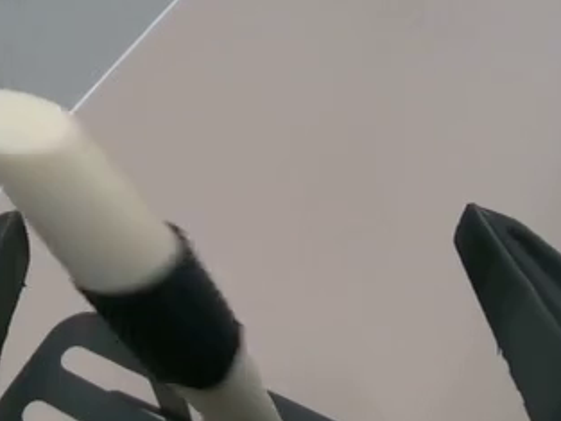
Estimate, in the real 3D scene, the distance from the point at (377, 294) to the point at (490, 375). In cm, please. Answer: 8.2 centimetres
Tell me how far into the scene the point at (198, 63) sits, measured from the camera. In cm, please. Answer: 61.2 centimetres
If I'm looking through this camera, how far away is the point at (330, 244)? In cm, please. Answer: 41.9 centimetres
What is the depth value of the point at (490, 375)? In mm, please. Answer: 339 millimetres
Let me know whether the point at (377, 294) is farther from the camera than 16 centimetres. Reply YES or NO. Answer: YES
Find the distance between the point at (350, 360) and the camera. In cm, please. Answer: 35.1 centimetres
